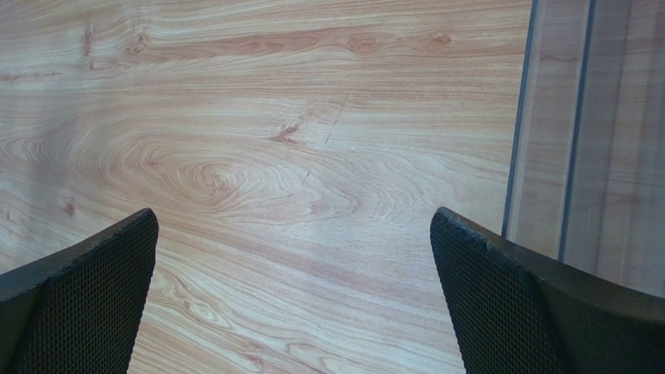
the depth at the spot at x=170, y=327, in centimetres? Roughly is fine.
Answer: 34 centimetres
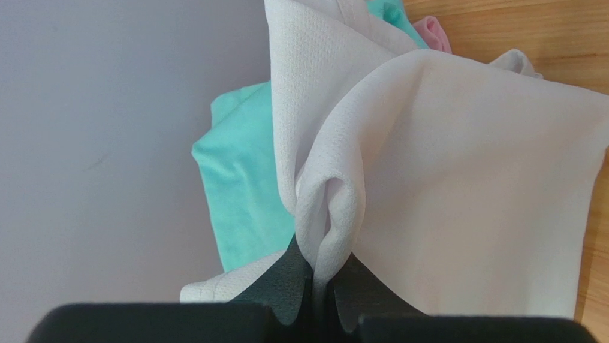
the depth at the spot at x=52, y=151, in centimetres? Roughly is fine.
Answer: 39 centimetres
